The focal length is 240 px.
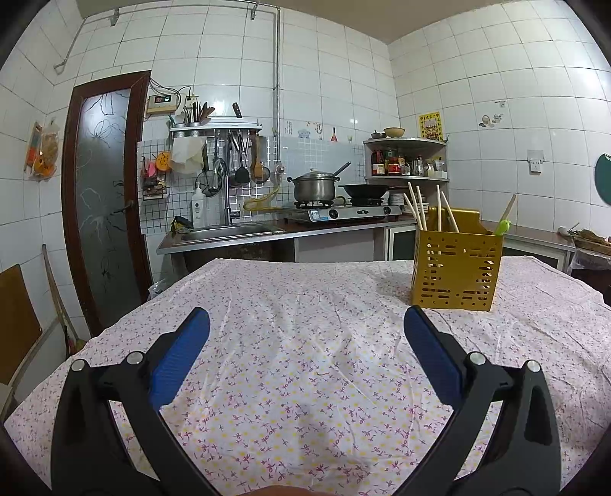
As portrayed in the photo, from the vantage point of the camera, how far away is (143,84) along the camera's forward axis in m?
1.009

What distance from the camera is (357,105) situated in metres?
1.817

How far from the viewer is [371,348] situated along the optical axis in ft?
0.855

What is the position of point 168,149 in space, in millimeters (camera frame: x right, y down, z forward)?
(-860, -593, 1220)

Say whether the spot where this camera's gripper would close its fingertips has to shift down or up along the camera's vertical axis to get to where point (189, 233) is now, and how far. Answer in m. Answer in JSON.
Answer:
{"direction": "up", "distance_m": 0.090}

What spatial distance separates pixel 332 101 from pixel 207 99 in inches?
39.32

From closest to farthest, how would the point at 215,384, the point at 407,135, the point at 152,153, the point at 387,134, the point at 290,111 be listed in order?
the point at 215,384 → the point at 152,153 → the point at 290,111 → the point at 387,134 → the point at 407,135

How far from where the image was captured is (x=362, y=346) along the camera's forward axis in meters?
0.265

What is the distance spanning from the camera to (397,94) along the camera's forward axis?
6.578ft

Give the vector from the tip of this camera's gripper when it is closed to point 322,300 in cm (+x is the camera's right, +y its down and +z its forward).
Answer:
(3.0, 6.3, 26.3)

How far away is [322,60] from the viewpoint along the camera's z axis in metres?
1.587

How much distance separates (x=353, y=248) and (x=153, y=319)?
1160 millimetres

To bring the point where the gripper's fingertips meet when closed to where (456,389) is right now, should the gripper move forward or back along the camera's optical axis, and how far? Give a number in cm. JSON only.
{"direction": "back", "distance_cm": 7.6}

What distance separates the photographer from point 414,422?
143 millimetres

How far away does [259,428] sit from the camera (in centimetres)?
15.0

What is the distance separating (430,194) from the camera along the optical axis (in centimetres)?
190.8

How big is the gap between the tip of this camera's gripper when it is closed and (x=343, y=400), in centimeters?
12.8

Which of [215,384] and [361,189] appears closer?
[215,384]

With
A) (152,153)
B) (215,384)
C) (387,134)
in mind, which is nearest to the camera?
(215,384)

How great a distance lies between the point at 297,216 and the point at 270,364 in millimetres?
1109

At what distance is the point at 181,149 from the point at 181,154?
28mm

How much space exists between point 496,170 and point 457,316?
1.724 meters

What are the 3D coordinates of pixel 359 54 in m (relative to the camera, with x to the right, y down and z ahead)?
(0.544, -1.883, 1.740)

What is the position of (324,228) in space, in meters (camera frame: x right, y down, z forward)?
(0.091, -0.072, 1.145)

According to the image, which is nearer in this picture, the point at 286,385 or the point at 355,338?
the point at 286,385

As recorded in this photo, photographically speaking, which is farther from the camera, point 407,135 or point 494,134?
point 407,135

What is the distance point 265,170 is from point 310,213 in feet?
1.762
